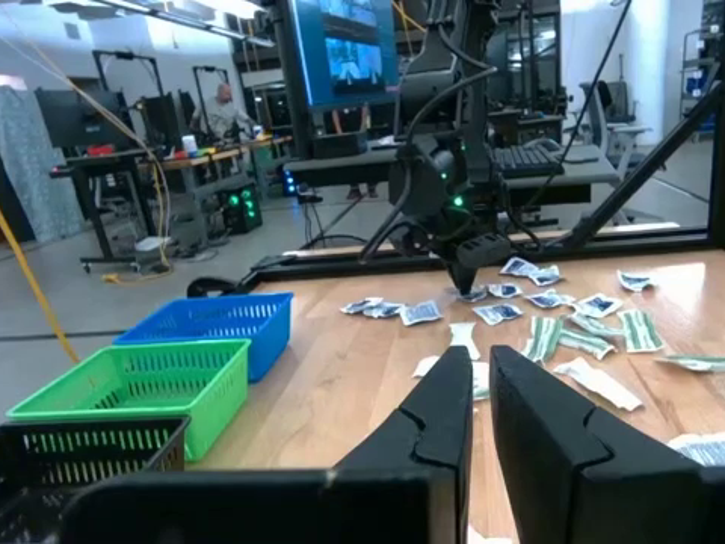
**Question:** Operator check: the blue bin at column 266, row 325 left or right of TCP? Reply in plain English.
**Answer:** To center on the blue bin at column 266, row 325, the arm must translate left.

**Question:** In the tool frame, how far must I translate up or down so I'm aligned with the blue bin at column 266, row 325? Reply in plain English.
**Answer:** The TCP, moving up or down in the gripper frame to center on the blue bin at column 266, row 325, needs to go 15.5 cm down.

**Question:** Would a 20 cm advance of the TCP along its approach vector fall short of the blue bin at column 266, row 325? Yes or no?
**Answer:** yes

